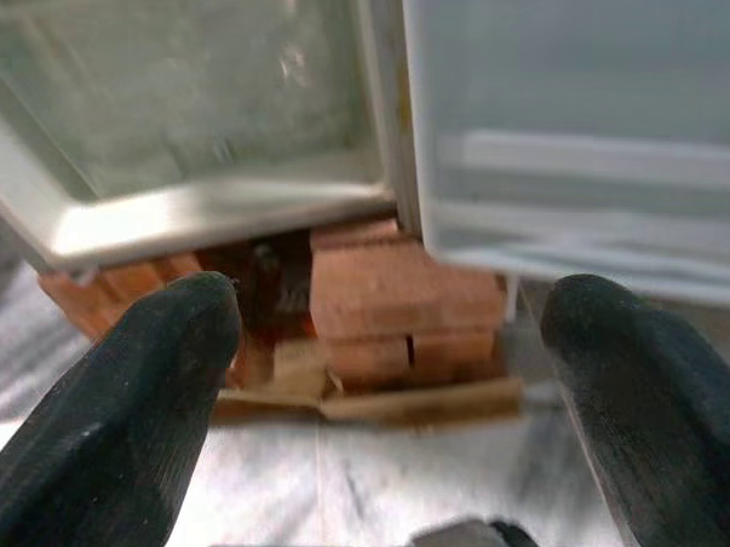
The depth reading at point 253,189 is 60cm.
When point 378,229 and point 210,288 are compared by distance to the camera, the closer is point 210,288.
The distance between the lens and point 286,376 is 72cm.
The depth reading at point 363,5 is 40cm.
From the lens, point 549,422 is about 63cm away.
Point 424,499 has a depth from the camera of 59cm.
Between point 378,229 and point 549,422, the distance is 33cm.
